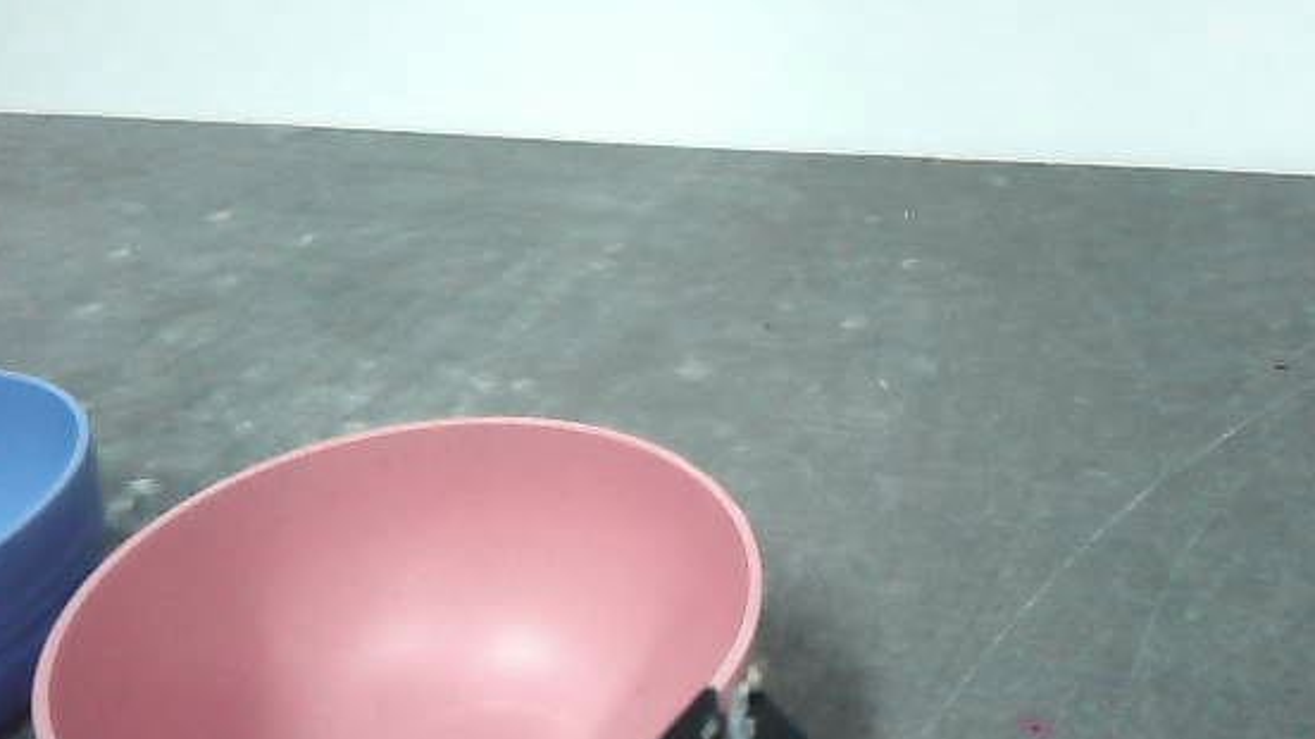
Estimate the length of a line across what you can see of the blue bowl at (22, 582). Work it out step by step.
True size ≈ 9.6 cm
Opposite edges: (27, 377), (27, 702)
Size in pixels = 702 - 377 = 325 px
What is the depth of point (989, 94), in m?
0.706
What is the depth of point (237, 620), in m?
0.263
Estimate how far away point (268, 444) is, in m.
0.425
